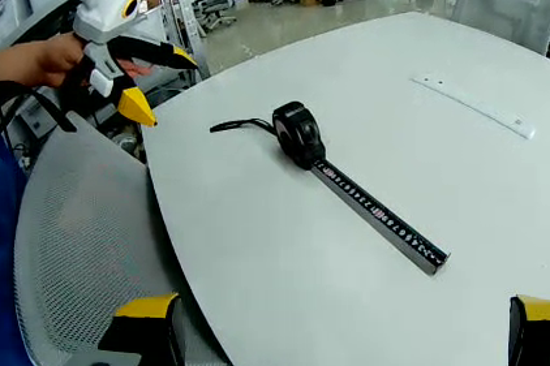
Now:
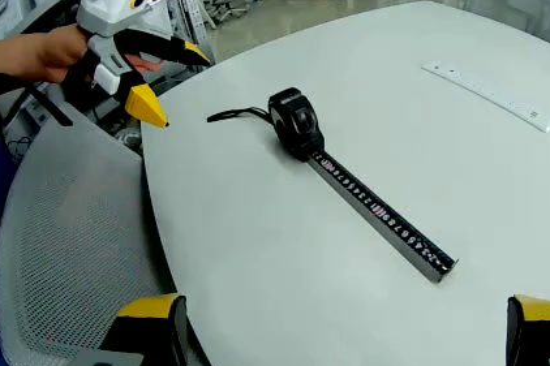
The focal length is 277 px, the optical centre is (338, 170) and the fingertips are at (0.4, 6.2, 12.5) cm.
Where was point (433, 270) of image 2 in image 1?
[429, 264]
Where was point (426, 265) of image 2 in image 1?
[423, 259]
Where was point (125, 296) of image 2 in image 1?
[136, 296]
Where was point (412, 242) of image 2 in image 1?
[409, 240]
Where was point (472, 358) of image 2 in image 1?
[467, 345]
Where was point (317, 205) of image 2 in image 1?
[320, 209]
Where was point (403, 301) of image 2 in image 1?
[403, 293]
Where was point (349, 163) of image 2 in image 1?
[349, 170]
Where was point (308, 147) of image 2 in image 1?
[310, 156]
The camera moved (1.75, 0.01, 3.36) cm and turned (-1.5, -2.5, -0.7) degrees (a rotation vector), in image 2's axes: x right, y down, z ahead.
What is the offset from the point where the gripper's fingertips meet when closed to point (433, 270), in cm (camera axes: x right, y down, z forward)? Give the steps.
Match in image 1: (429, 264)
Lens distortion: too large to triangulate
Depth by eye ≈ 24.4 cm
Right of the camera ≈ 9.1 cm
Down from the camera ≈ 9.6 cm
From the fingertips = (right, down, depth) - fingertips = (9.1, 9.6, 24.4) - (0.4, 6.2, 12.5) = (8.7, 3.4, 11.9) cm
Is that point where the fingertips would close? no
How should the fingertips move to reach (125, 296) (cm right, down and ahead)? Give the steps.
Match in image 1: (136, 296)
Lens distortion: too large to triangulate
Depth by eye ≈ 21.1 cm
Right of the camera ≈ -23.1 cm
Down from the camera ≈ 13.6 cm
From the fingertips = (right, down, depth) - fingertips = (-23.1, 13.6, 21.1) - (0.4, 6.2, 12.5) = (-23.5, 7.4, 8.6) cm
Is that point where the fingertips would close? no
